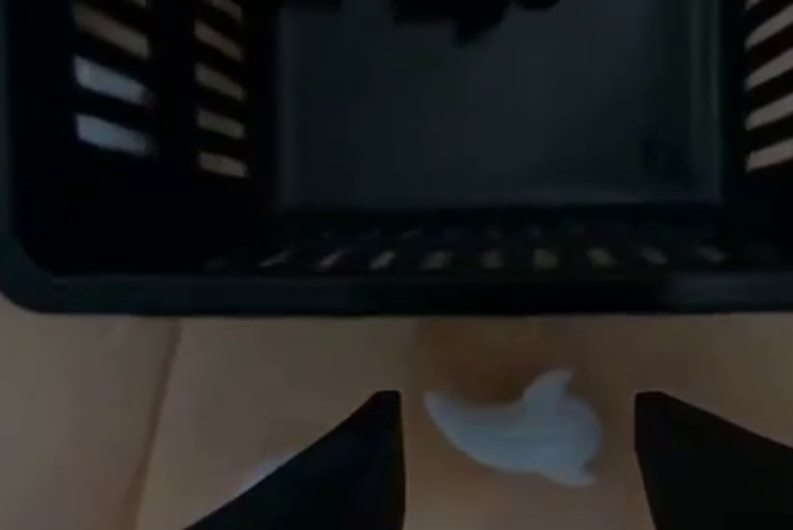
Across and up/down, how far is the small white ghost-shaped decoration at column 534, row 435 from where the TCP is pointing?
0.1 cm to the right; 1.0 cm down.
